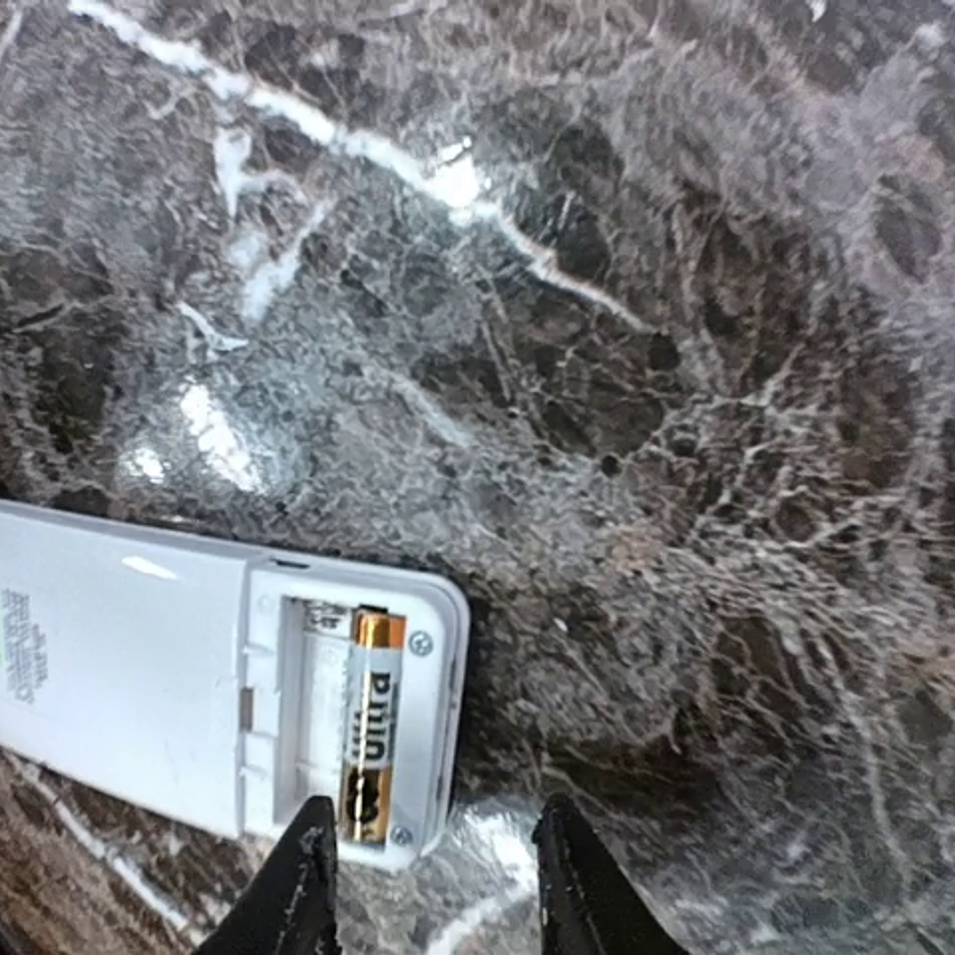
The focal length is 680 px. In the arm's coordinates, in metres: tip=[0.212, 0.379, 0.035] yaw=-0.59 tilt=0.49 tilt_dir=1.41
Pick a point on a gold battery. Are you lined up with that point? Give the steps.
Gold battery: pixel (377, 631)
Going straight down, the gripper lands at: (457, 783)
Error right in the picture ≈ -0.012 m
Error up in the picture ≈ 0.028 m
Picture right, in the arm's axes = (cos(yaw), sin(yaw)) = (cos(-0.59), sin(-0.59)) = (0.831, -0.556)
Picture up, in the arm's axes = (-sin(yaw), cos(yaw)) = (0.556, 0.831)
Move = error right · picture right + error up · picture up = -0.012 · (0.831, -0.556) + 0.028 · (0.556, 0.831) = (0.006, 0.030) m
Goal = tip + move = (0.212, 0.379) + (0.006, 0.030) = (0.218, 0.409) m
Distance to move = √(0.006² + 0.030²) = 0.031 m
Lined up (within 0.02 m)? 0.031 ≥ 0.02, so no
